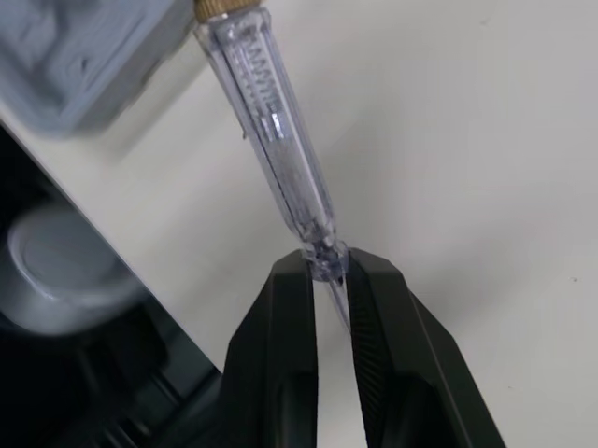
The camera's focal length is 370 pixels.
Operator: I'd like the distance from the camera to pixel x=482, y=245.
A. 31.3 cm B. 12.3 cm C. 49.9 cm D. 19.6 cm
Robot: B
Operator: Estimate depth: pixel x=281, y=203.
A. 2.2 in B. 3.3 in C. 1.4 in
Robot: B
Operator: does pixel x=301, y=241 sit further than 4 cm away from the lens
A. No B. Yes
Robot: B
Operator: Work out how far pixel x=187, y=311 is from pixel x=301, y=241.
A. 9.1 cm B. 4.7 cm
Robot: A
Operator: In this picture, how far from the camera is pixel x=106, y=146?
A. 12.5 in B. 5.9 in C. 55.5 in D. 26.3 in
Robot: B
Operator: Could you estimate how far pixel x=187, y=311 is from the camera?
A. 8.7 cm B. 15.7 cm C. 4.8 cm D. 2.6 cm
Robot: B
